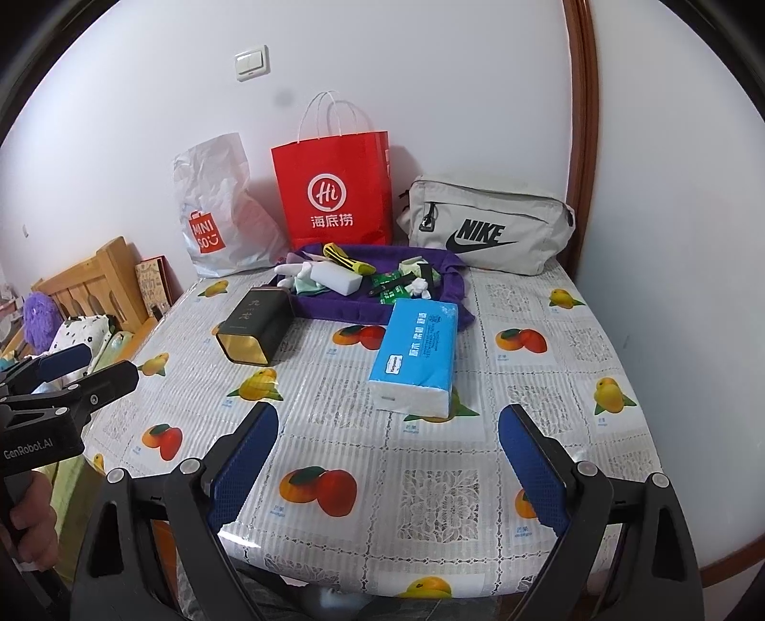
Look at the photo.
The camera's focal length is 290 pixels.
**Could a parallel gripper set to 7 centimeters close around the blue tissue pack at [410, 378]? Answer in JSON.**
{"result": false}

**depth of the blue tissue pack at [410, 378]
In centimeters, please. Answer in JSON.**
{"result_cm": 30.6}

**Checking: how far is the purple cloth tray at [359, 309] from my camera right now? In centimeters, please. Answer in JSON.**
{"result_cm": 45.5}

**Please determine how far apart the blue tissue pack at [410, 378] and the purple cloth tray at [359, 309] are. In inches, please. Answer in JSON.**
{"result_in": 7.2}

